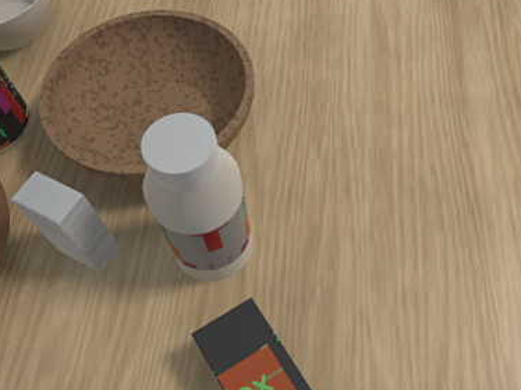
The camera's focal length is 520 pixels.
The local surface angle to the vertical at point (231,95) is 45°.
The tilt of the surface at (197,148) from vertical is 90°.
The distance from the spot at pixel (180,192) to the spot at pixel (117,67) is 167 mm.
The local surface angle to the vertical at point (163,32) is 24°.
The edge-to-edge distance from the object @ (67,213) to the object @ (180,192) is 30 mm.
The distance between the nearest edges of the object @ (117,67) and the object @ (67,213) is 22 mm.
